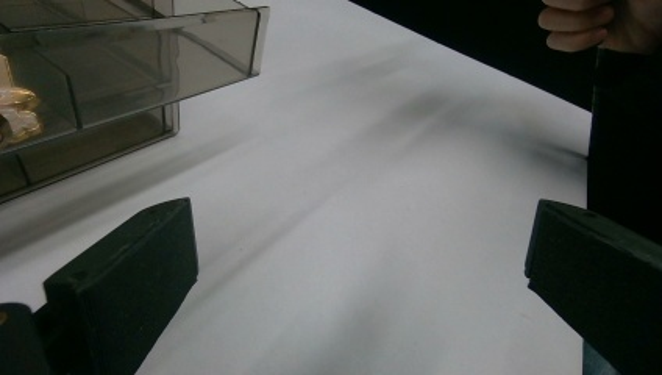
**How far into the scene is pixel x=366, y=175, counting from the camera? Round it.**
I'd estimate 0.25 meters.

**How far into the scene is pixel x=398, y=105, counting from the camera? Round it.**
I'd estimate 0.34 meters.

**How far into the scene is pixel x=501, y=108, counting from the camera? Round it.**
I'd estimate 0.42 meters.

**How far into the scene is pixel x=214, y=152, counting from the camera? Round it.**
I'd estimate 0.22 meters.

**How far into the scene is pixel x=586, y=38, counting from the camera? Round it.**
I'd estimate 0.27 meters.

